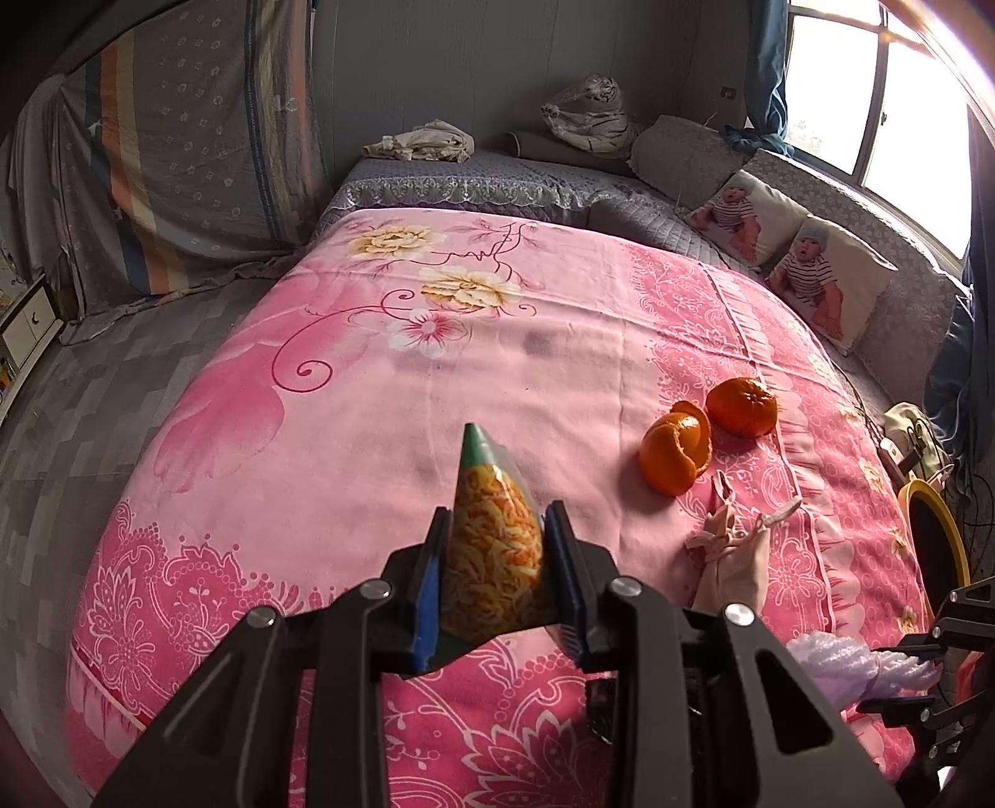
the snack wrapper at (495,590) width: 2.4 cm.
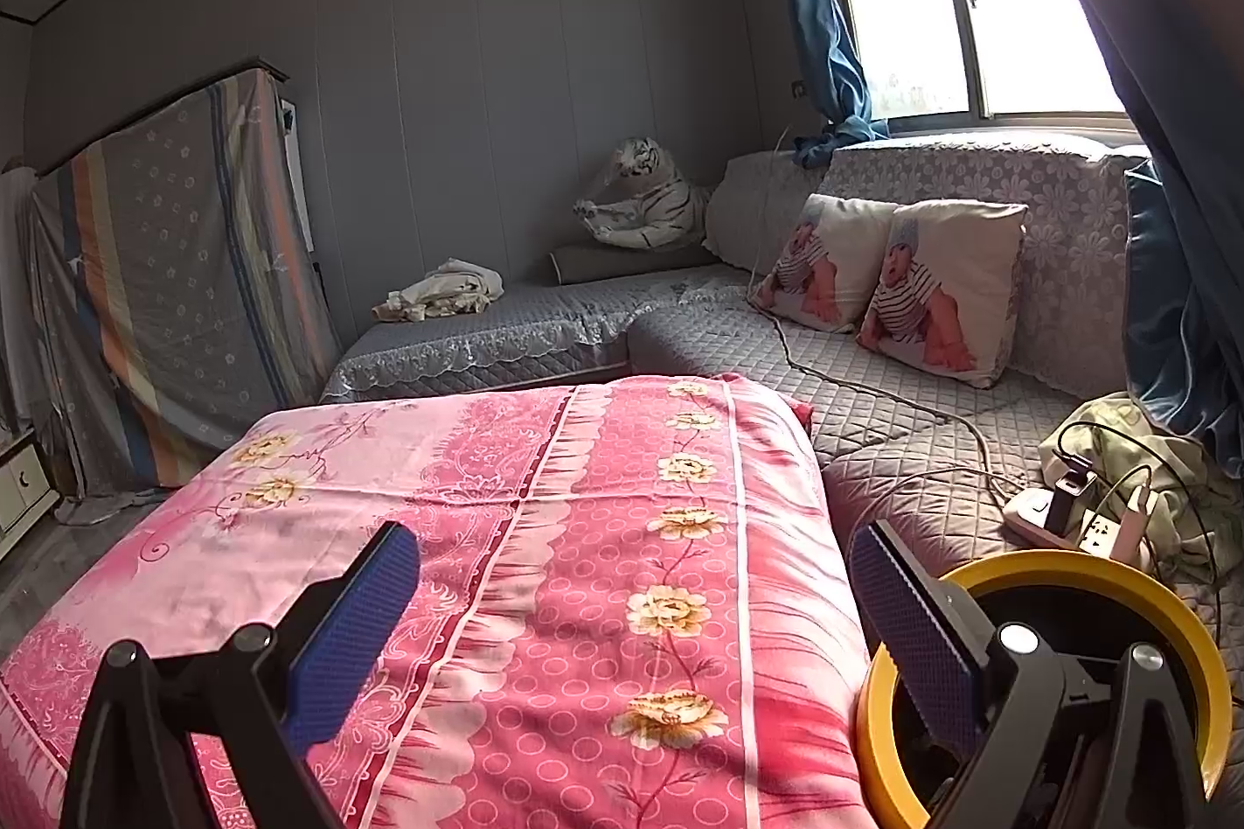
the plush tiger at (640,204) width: 47.7 cm.
